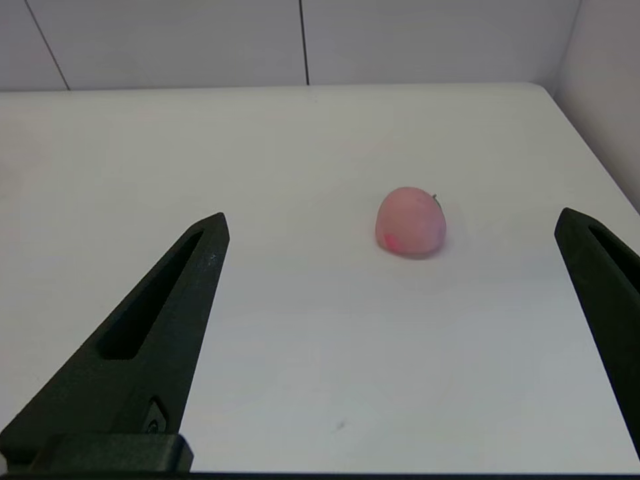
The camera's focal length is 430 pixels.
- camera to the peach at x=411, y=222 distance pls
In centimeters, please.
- 37.3 centimeters
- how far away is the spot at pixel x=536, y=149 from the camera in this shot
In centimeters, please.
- 51.7 centimeters
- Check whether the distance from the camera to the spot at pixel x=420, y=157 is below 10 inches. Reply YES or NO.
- NO
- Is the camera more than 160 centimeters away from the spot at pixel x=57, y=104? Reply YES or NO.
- NO
